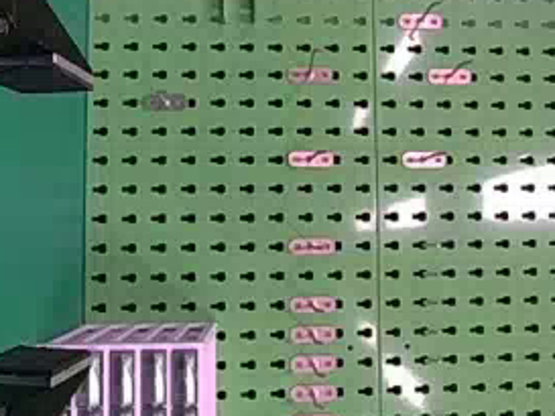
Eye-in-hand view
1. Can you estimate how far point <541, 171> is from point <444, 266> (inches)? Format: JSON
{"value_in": 9.8}
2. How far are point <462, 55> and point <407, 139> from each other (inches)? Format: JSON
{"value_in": 7.3}
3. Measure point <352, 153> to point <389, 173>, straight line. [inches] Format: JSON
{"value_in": 2.9}
